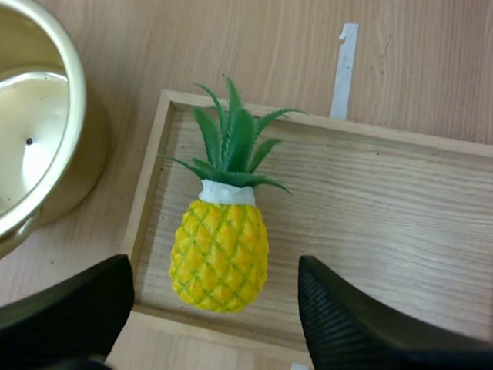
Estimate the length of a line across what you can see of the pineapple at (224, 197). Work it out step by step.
Physical span ≈ 12.4 cm
Endpoints: (216, 311), (233, 84)
Apparent span = √((233 − 216)² + (311 − 84)²) = 228 px
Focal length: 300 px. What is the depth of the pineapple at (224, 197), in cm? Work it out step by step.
Depth = focal length × physical span ÷ apparent span = 300 × 12.4 ÷ 228 = 16.3 cm
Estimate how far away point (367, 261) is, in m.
0.202
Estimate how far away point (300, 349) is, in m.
0.186
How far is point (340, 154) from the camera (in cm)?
21.3
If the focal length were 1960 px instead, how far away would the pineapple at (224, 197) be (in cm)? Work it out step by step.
Depth = focal length × physical span ÷ apparent span = 1960 × 12.4 ÷ 228 = 106.6 cm
